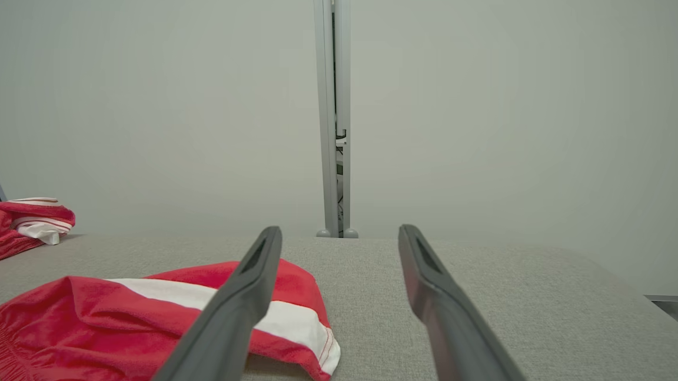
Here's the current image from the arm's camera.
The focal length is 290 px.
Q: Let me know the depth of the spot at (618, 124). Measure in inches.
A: 23.3 inches
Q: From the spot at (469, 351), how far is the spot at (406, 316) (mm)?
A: 250 millimeters
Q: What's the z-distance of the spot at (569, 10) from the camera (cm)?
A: 53.4 centimeters
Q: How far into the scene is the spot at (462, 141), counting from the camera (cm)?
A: 64.1 centimeters
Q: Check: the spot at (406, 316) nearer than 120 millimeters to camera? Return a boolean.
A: False
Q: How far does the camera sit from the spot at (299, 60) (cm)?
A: 61.0 centimeters
